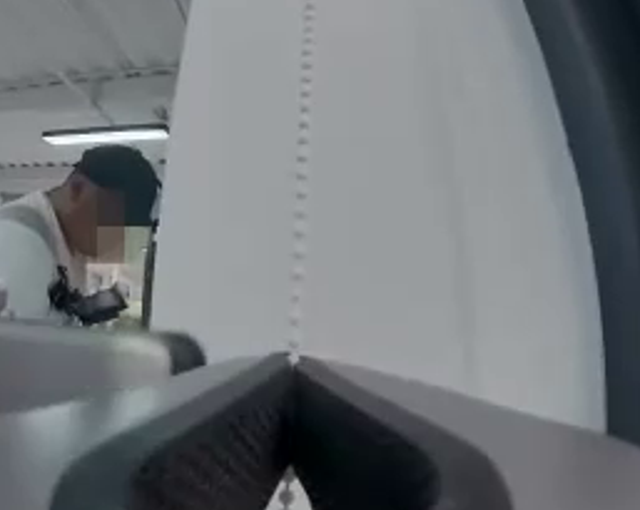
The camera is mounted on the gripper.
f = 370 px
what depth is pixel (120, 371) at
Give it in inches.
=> About 3.2 inches.
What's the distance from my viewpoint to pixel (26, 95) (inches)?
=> Looks like 100.2 inches.
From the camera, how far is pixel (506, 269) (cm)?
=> Depth: 17.9 centimeters.
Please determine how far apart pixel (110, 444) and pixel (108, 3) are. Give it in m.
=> Roughly 2.573 meters.
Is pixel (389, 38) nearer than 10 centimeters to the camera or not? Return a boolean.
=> false
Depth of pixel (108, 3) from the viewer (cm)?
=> Maybe 172.9 centimeters.
